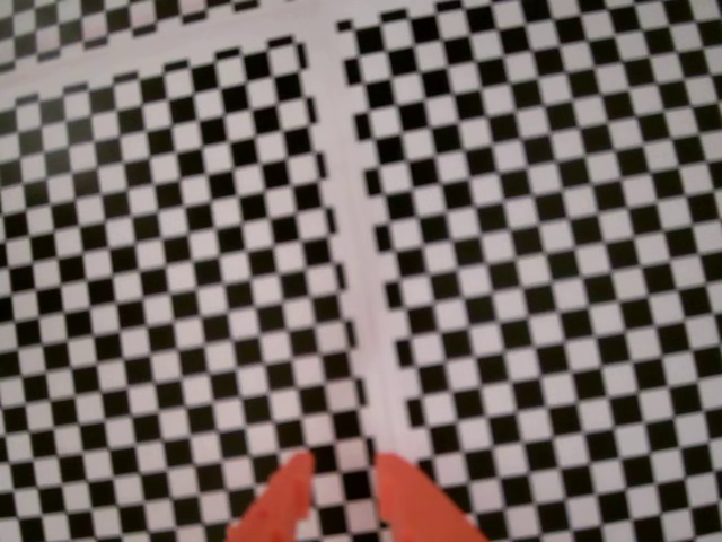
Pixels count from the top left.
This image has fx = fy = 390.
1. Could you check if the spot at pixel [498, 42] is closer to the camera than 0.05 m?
no
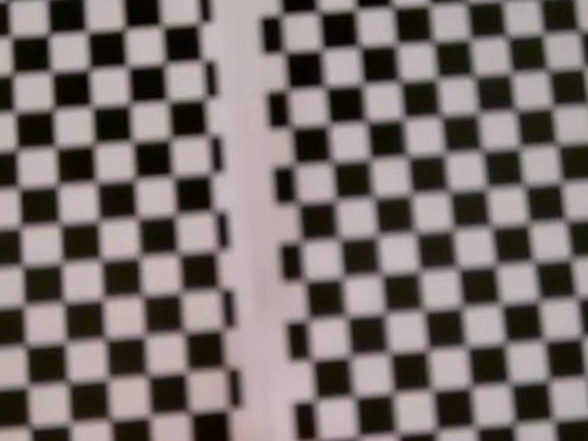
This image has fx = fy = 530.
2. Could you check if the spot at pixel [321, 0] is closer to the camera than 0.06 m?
no
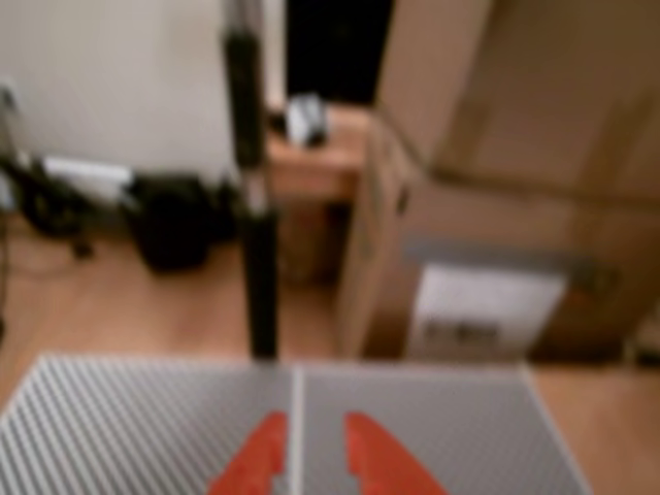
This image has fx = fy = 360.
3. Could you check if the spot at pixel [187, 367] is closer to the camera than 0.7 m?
yes
